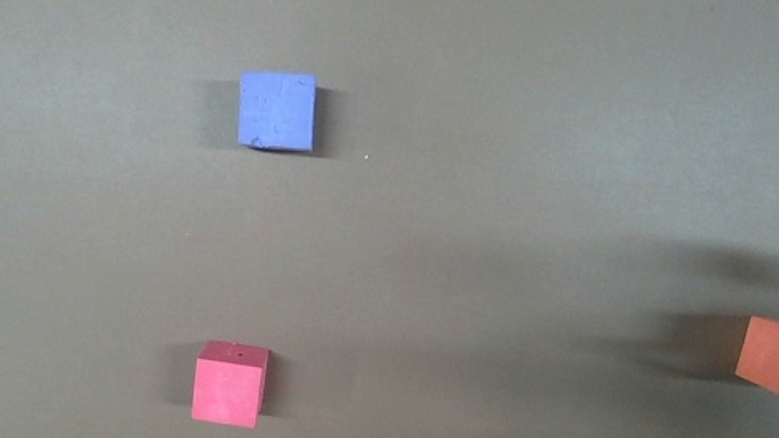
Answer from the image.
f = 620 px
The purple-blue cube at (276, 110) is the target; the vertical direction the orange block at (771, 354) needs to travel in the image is up.
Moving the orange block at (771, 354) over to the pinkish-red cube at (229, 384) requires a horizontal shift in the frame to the left.
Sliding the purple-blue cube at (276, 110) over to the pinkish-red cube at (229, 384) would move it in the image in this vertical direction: down.
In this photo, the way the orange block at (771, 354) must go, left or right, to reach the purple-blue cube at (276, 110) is left.
